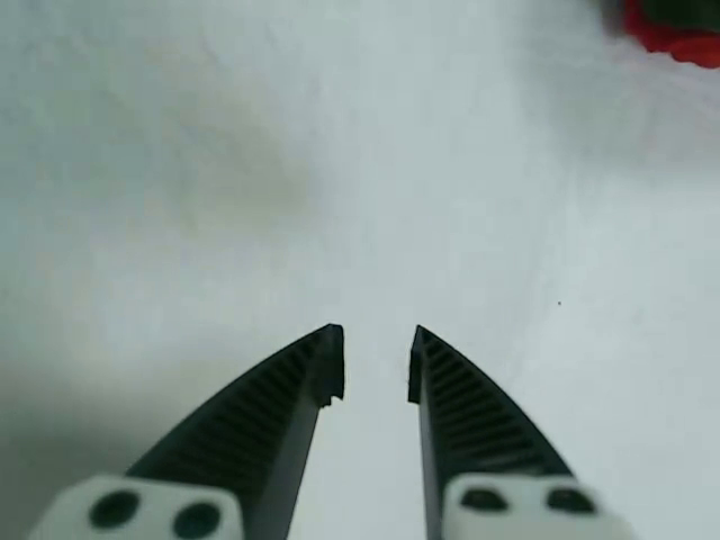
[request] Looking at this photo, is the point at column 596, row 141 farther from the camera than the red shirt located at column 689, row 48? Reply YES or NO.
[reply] YES
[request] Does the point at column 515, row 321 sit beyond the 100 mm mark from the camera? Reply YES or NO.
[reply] YES
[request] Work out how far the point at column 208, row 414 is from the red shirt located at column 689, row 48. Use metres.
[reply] 0.165 m
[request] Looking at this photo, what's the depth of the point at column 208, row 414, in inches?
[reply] 3.8 in
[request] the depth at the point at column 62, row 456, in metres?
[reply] 0.191 m
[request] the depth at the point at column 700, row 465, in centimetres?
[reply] 20.0 cm
